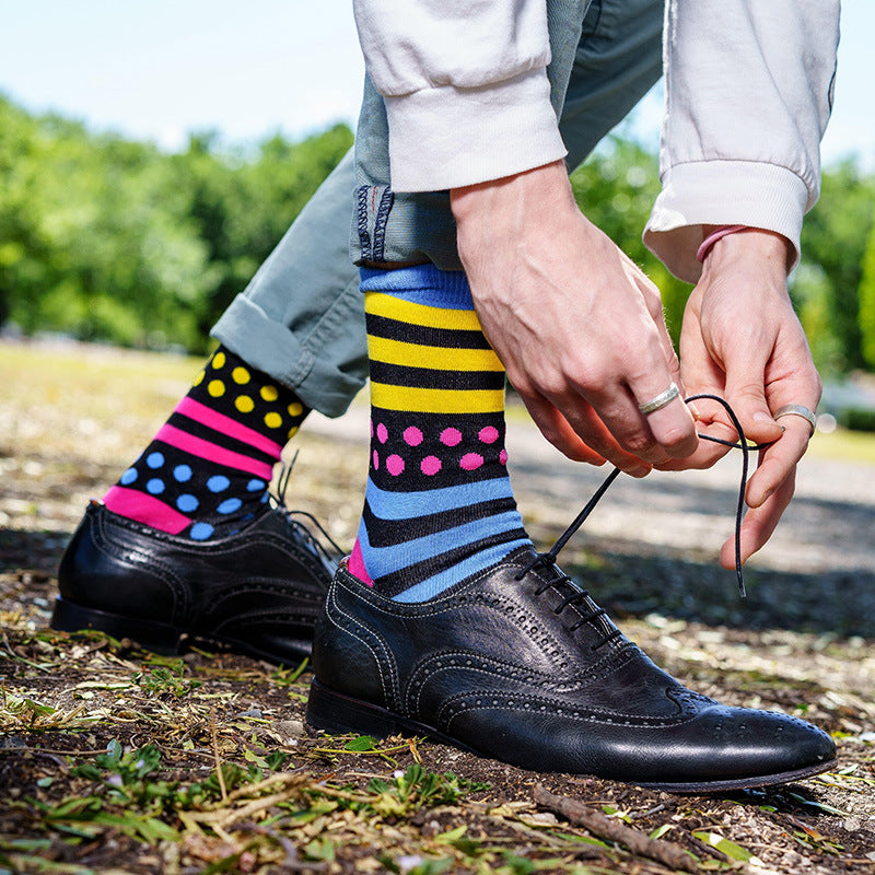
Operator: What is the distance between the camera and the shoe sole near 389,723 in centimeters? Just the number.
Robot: 75.7
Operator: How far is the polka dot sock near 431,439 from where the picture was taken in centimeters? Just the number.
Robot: 75.8
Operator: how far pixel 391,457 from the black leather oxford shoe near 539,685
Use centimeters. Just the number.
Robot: 14.9
